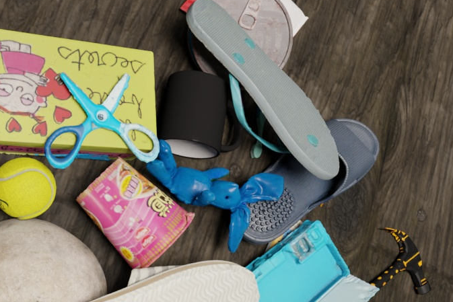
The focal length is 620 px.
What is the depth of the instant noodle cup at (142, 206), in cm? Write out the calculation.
Endpoints: (99, 174), (169, 247)
Actual size ≈ 11.5 cm
Size in pixels = √((169 − 99)² + (247 − 174)²) = 101 px
Depth = focal length × actual size / size in pixels = 620 × 11.5 / 101 = 70.6 cm
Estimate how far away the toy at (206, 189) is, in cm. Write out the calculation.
Endpoints: (160, 140), (250, 214)
Actual size ≈ 14.2 cm
Size in pixels = √((250 − 160)² + (214 − 140)²) = 117 px
Depth = focal length × actual size / size in pixels = 620 × 14.2 / 117 = 75.2 cm
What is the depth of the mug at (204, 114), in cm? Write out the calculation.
Endpoints: (198, 70), (198, 158)
Actual size ≈ 10.9 cm
Size in pixels = 158 − 70 = 88 px
Depth = focal length × actual size / size in pixels = 620 × 10.9 / 88 = 76.8 cm
